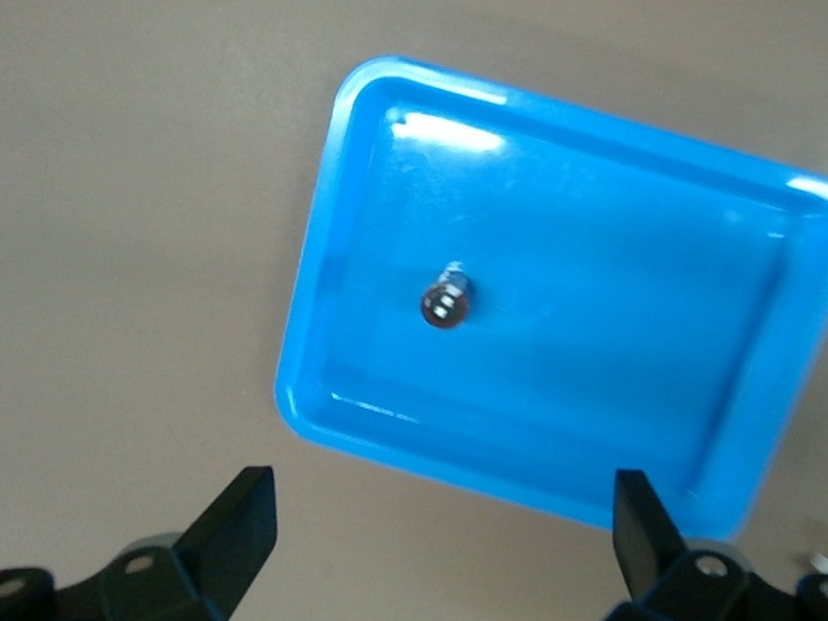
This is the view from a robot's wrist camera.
With respect to the fingers, the tray near <773, 412> is located on the right.
The remaining forward travel before the fingers are even with the tray near <773, 412> is 0.207m.
